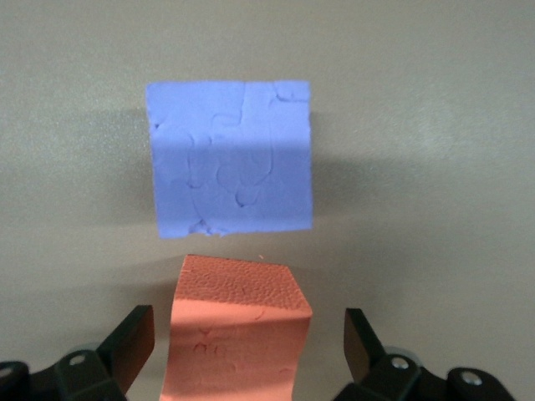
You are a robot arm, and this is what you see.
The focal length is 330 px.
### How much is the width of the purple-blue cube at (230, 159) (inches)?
Probably around 2.4 in.

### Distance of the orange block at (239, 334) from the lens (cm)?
Looks like 13.6 cm.

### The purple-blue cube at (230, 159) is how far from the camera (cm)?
12.4 cm.

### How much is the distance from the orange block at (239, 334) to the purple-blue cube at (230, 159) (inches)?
It comes to 2.9 in.

